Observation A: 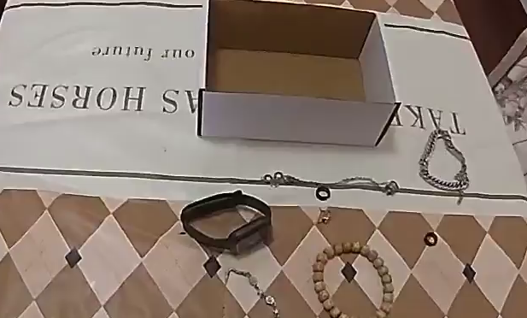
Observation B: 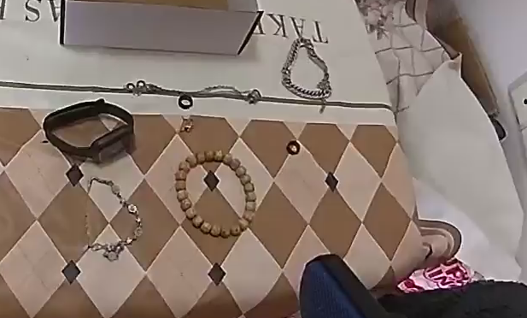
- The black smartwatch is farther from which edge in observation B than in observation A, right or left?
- Right.
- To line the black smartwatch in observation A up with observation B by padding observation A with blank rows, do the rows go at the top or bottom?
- Bottom.
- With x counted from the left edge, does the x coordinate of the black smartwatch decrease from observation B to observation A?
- No.
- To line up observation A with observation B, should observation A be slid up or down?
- Up.
